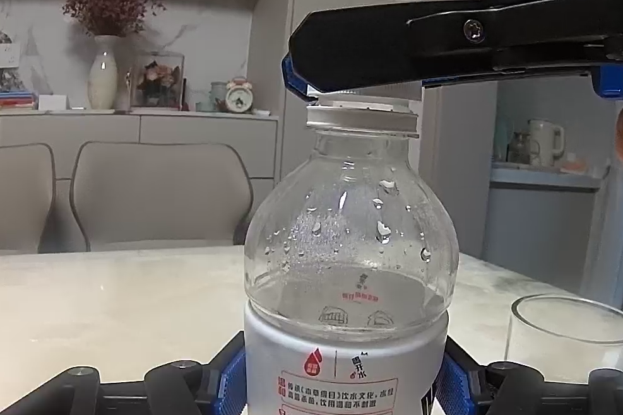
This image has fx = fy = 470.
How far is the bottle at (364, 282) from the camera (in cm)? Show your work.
Real size ≈ 4.9 cm
Edge pixels: (244, 282), (454, 283)
Size in pixels = √((454 - 244)² + (283 - 282)²) = 210 px
Distance from the camera = focal length × real size / size in pixels = 470 × 4.9 / 210 = 11.0 cm
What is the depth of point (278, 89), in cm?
139.1
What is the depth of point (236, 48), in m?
1.614
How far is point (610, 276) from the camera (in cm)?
196.9
